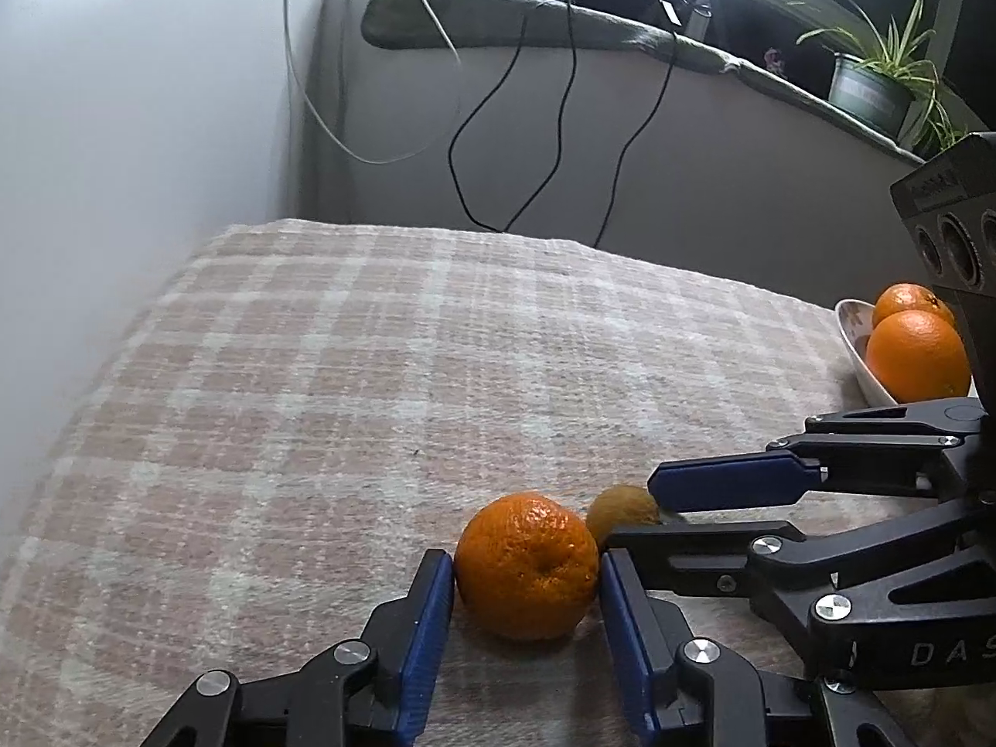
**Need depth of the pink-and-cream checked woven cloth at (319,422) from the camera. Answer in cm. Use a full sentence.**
The depth of the pink-and-cream checked woven cloth at (319,422) is 15.9cm.

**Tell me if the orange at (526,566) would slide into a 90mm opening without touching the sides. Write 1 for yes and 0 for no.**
1

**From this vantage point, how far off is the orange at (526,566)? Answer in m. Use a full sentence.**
Measured from the camera, the orange at (526,566) is 0.111m away.

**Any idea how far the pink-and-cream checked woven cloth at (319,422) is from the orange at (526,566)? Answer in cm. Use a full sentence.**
The real-world distance between the pink-and-cream checked woven cloth at (319,422) and the orange at (526,566) is approximately 9.5cm.

